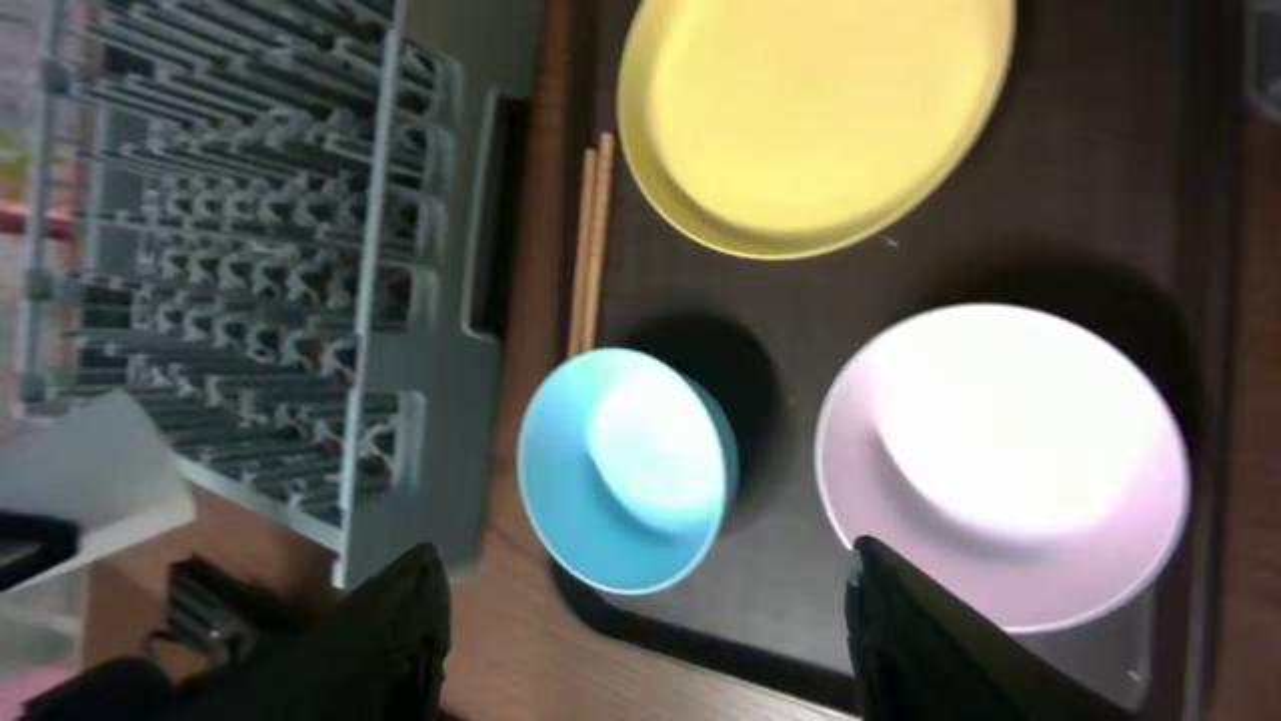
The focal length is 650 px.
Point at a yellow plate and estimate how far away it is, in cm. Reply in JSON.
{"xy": [807, 103], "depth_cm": 31.6}
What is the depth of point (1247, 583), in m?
0.233
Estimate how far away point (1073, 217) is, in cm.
26.0
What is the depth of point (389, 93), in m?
0.333
